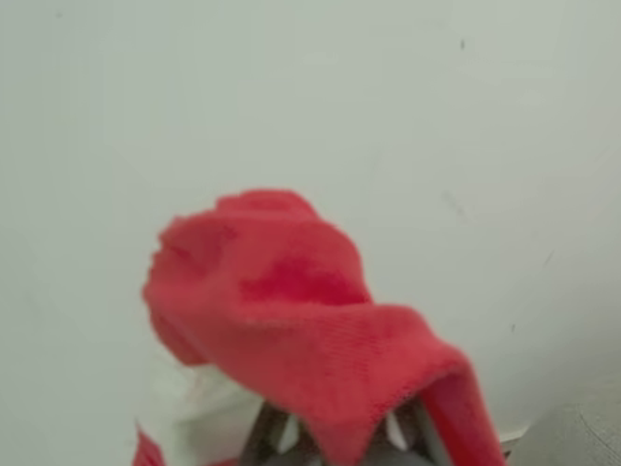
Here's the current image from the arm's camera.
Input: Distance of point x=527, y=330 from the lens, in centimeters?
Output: 86.6 centimeters
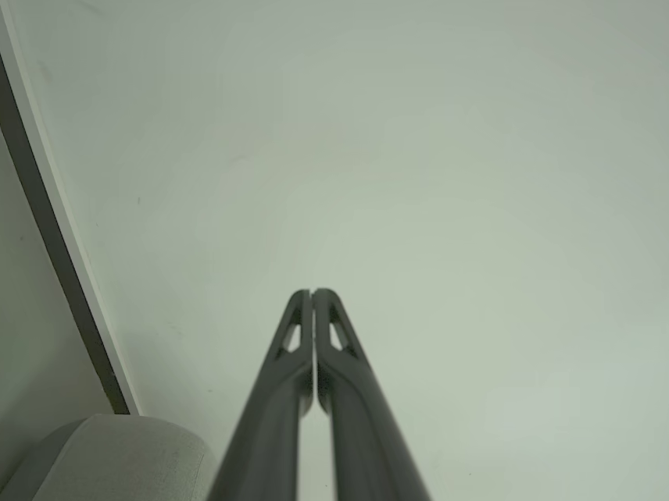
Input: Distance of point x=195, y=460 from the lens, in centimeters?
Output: 60.3 centimeters
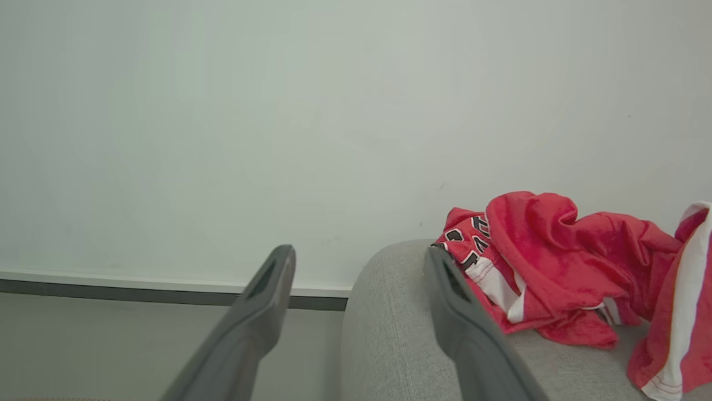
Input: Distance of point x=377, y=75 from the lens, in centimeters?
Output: 62.9 centimeters
